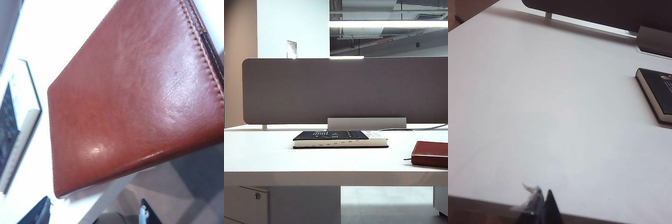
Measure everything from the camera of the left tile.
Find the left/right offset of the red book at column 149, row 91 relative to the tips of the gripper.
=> 3.3 centimeters to the right
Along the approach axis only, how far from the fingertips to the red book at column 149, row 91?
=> 7.8 centimeters
